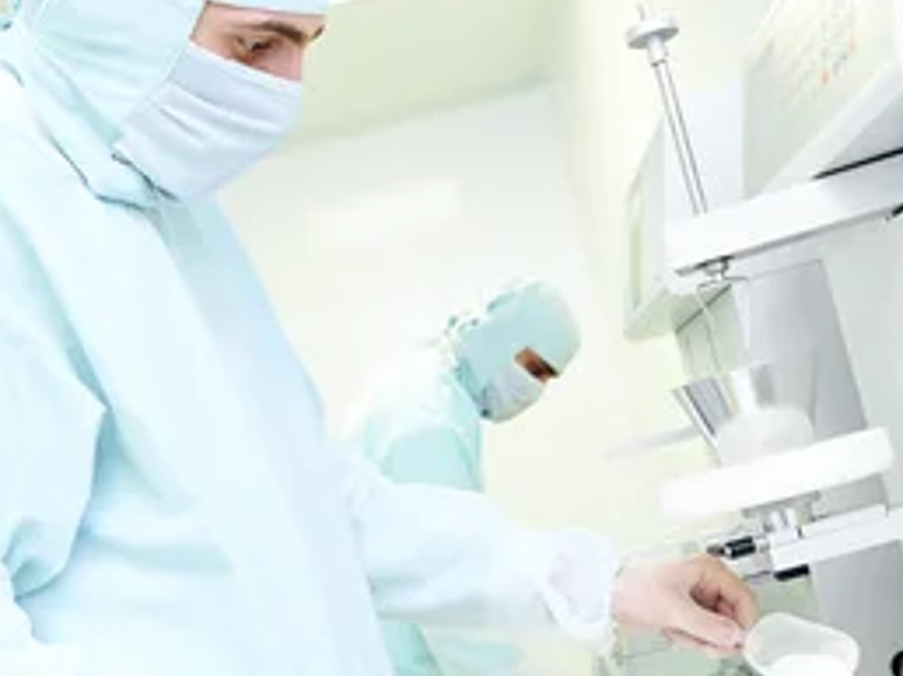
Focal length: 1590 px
Input: From the viewpoint of this shot, is the white face mask at (208, 124) under 200 centimeters away?
A: No B: Yes
Output: B
Input: What's the camera depth reading for point (897, 40)?
A: 52 centimeters B: 81 centimeters C: 128 centimeters D: 33 centimeters
Output: B
Input: Give me the depth of point (824, 187).
A: 100 centimeters B: 50 centimeters C: 198 centimeters D: 25 centimeters
Output: A
Input: Along the viewing direction, how far away is point (47, 85)?
A: 95 centimeters B: 49 centimeters C: 181 centimeters D: 348 centimeters
Output: A
